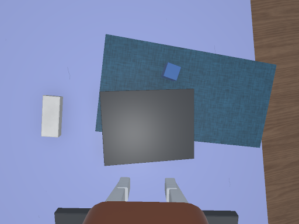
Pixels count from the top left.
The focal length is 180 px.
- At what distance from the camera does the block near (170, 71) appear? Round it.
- 38 cm
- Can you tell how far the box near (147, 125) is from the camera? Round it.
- 37 cm
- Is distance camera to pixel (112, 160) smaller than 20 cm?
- No
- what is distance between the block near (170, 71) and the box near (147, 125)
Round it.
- 12 cm
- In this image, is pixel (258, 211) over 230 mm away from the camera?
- Yes
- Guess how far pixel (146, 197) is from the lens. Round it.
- 44 cm
